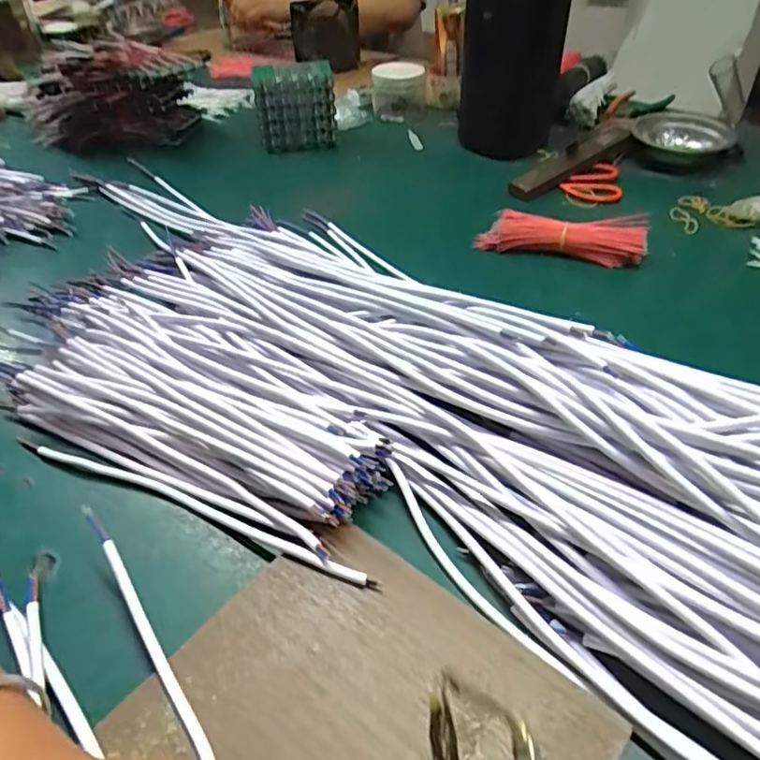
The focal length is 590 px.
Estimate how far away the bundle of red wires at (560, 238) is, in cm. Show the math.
Edges: (474, 239), (647, 246)
True span ~ 17.9 cm
Apparent span = sqrt((647 - 474)**2 + (246 - 239)**2) = 173 px
Depth = focal length * true span / apparent span = 590 * 17.9 / 173 = 61.0 cm
